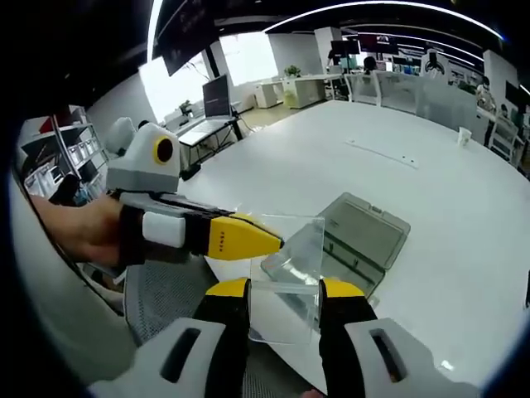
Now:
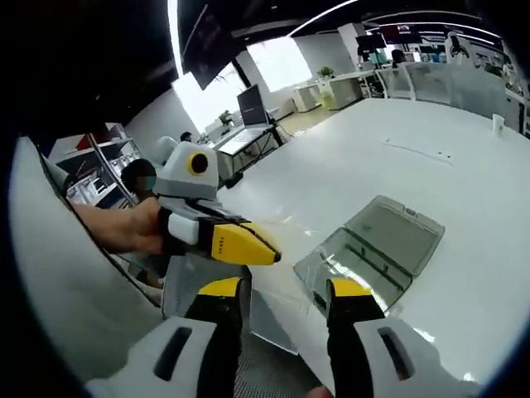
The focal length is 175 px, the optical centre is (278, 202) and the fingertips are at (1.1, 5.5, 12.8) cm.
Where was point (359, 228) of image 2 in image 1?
[327, 224]
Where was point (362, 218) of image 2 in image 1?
[329, 214]
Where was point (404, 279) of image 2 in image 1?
[375, 273]
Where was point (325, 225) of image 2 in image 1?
[289, 221]
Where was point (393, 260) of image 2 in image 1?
[364, 255]
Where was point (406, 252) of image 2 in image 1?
[374, 247]
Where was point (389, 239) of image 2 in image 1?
[357, 235]
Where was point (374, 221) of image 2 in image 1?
[341, 218]
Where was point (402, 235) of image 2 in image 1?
[369, 232]
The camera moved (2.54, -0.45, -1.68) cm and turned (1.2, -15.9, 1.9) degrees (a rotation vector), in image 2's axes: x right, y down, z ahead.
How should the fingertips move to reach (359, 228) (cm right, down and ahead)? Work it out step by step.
Match in image 1: (327, 224)
Lens distortion: too large to triangulate
Estimated depth ≈ 29.6 cm
Right of the camera ≈ 14.9 cm
Down from the camera ≈ 4.8 cm
Offset = (right, down, depth) - fingertips = (14.9, 4.8, 29.6) - (1.1, 5.5, 12.8) = (13.8, -0.7, 16.8) cm
Would the fingertips close on that exact spot? no
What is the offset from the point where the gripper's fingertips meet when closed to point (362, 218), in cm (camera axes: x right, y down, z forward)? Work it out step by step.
Match in image 1: (329, 214)
Lens distortion: too large to triangulate
Estimated depth ≈ 31.0 cm
Right of the camera ≈ 16.1 cm
Down from the camera ≈ 3.1 cm
Offset = (right, down, depth) - fingertips = (16.1, 3.1, 31.0) - (1.1, 5.5, 12.8) = (15.0, -2.4, 18.2) cm
Would the fingertips close on that exact spot? no
